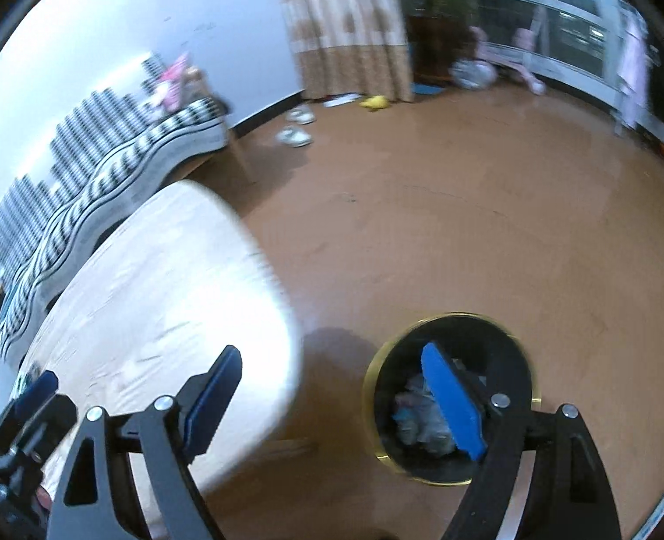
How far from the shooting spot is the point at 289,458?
49.8 cm

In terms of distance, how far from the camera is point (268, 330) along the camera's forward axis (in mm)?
198

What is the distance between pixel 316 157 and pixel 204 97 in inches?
23.56

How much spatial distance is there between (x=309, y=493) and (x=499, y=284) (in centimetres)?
70.1

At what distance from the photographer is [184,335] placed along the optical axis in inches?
8.45

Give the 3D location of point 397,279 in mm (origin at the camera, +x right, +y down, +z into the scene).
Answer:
(178, 25, 709)

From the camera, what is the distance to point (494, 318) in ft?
1.88

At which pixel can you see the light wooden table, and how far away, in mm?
(157, 307), 247 mm

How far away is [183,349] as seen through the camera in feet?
0.68

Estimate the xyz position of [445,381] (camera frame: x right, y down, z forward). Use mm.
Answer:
(43, 42, 88)

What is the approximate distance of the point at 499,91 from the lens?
56.09 inches

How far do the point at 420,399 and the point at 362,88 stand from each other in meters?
1.90

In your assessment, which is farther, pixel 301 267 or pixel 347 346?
pixel 301 267

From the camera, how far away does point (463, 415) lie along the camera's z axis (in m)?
0.07

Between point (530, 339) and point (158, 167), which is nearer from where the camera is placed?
point (530, 339)

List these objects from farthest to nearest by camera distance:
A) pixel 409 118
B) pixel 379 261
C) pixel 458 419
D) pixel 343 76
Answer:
pixel 343 76
pixel 409 118
pixel 379 261
pixel 458 419

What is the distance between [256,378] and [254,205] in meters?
1.00

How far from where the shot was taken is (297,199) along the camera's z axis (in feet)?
3.36
